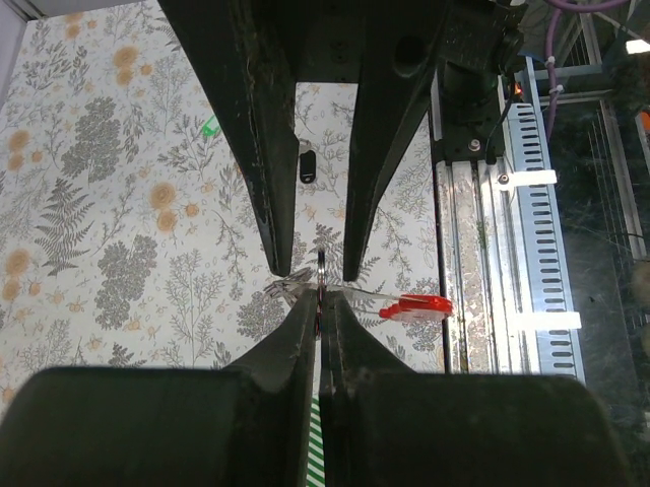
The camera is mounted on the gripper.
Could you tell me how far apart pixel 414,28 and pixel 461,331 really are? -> 38.5 centimetres.
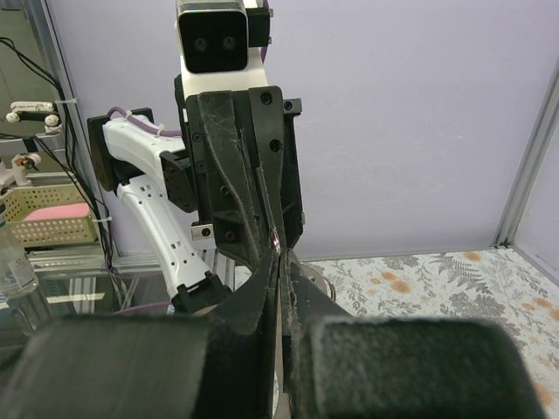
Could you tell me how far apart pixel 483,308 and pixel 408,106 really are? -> 44.6 centimetres.
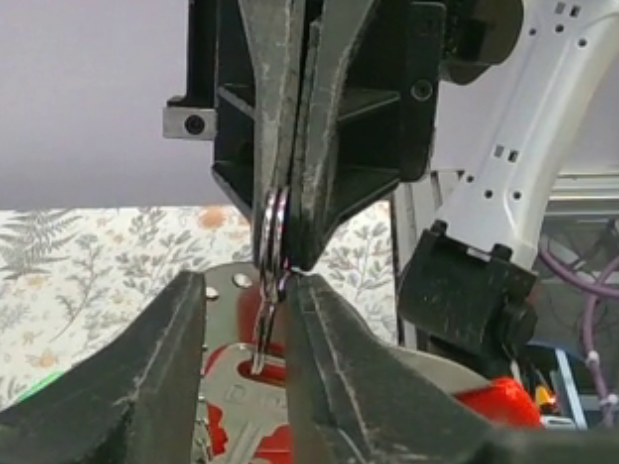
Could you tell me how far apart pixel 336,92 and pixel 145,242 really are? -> 66.8 centimetres.
